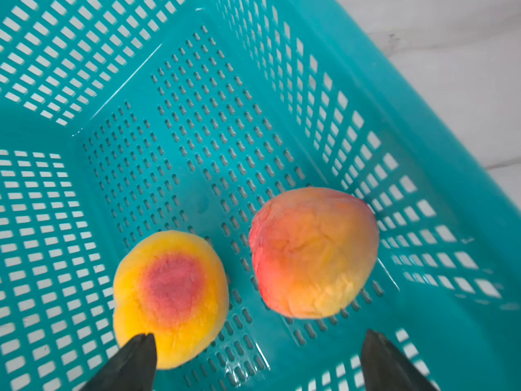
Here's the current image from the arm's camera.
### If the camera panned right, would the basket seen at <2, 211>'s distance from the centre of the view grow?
yes

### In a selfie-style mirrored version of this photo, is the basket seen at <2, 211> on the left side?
no

